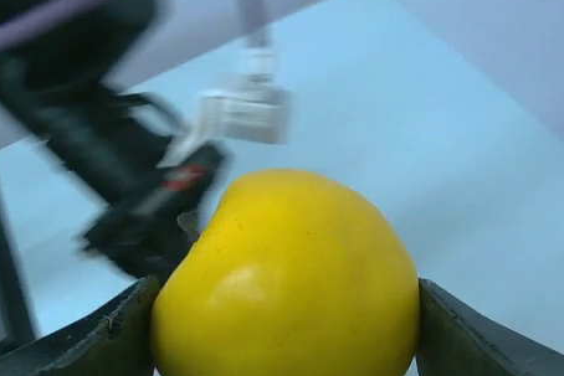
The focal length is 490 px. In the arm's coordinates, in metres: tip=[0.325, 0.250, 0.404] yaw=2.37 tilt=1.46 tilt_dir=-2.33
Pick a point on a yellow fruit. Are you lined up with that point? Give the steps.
Yellow fruit: at (285, 320)
Going straight down, the gripper lands at: (288, 288)
Error right in the picture ≈ 0.002 m
Error up in the picture ≈ -0.023 m
Picture right, in the arm's axes = (cos(yaw), sin(yaw)) = (cos(2.37), sin(2.37)) = (-0.717, 0.697)
Picture up, in the arm's axes = (-sin(yaw), cos(yaw)) = (-0.697, -0.717)
Move = error right × picture right + error up × picture up = 0.002 × (-0.717, 0.697) + (-0.023) × (-0.697, -0.717) = (0.015, 0.018) m
Target = tip + move = (0.325, 0.250) + (0.015, 0.018) = (0.340, 0.268) m
Distance to move = √(0.015² + 0.018²) = 0.023 m
Lined up (within 0.02 m)? 0.023 ≥ 0.02, so no
